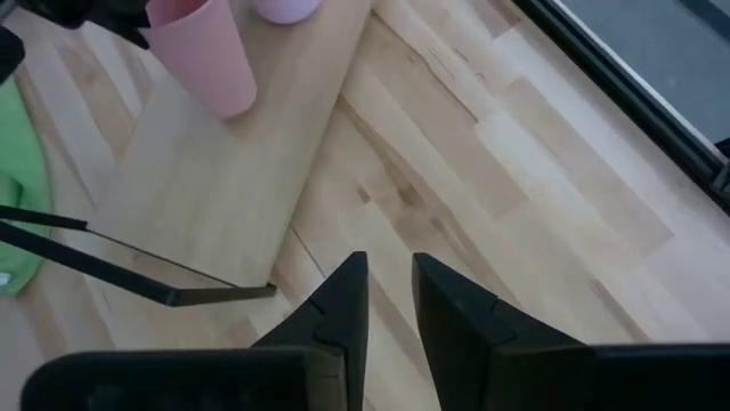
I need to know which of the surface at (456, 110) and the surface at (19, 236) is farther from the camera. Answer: the surface at (456, 110)
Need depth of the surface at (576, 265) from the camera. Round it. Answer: 0.37m
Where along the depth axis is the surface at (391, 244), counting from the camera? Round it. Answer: 0.39m
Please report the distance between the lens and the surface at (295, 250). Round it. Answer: 0.39m
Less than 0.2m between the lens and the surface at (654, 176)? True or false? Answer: false
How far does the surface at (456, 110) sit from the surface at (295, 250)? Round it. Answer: 0.23m
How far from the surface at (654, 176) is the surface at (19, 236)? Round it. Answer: 0.54m
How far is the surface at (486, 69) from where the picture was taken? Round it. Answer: 0.42m
